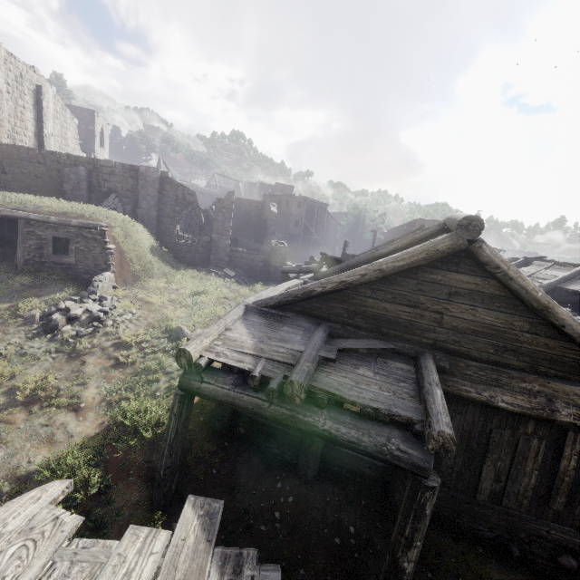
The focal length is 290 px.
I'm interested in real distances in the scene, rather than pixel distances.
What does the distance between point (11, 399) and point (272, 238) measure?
81.1ft

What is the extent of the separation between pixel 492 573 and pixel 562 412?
11.5 ft

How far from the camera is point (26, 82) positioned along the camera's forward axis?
21156 mm

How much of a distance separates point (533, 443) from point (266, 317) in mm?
6077

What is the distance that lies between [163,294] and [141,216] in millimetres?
9306

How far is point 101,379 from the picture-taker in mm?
9062

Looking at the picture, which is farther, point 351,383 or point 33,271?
point 33,271

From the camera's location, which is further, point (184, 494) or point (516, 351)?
point (184, 494)

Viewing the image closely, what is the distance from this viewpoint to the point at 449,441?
4160 millimetres

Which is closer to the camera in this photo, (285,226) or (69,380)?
(69,380)

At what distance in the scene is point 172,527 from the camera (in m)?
5.86

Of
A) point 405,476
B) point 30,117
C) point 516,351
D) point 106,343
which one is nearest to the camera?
point 516,351

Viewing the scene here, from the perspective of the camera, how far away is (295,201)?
43375 millimetres

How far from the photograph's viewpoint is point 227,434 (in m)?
7.90

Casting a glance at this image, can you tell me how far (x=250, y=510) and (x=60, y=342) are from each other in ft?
27.6

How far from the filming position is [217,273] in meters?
21.4

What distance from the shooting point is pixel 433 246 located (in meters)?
5.60

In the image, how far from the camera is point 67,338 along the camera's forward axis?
10102 millimetres

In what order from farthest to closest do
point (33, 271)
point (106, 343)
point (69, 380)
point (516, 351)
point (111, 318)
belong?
point (33, 271), point (111, 318), point (106, 343), point (69, 380), point (516, 351)

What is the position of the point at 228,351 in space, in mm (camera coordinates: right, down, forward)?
(-1226, 1226, 5812)

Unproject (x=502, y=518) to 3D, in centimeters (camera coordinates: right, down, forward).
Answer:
(443, 477, 604)

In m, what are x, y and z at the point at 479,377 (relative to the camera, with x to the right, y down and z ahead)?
(3.91, 1.80, 5.97)

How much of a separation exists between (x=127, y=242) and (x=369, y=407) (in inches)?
601
